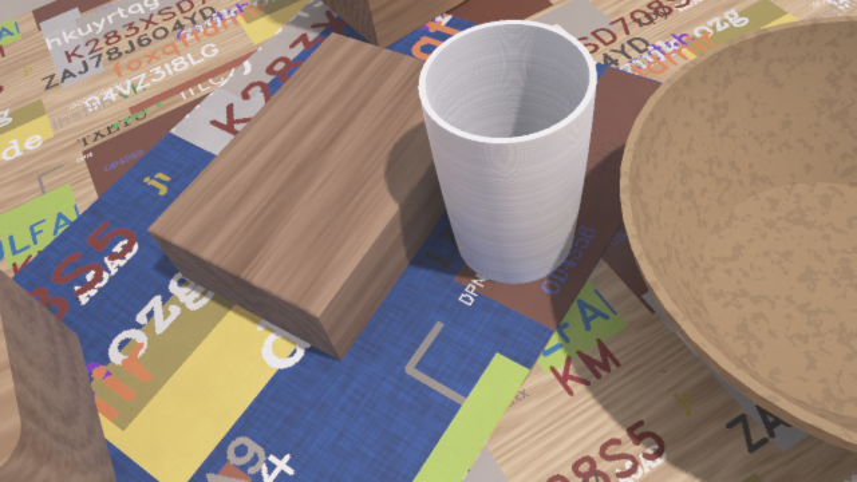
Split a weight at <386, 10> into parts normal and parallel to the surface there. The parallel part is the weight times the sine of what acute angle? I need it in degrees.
90 degrees.
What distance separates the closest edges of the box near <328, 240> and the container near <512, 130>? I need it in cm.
0.6 centimetres.
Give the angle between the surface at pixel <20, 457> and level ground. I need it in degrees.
90 degrees.
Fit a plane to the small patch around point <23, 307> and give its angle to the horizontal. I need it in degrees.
90 degrees.
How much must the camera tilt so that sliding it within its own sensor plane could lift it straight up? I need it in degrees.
54 degrees.
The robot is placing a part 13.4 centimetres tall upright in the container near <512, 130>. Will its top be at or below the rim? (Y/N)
N.
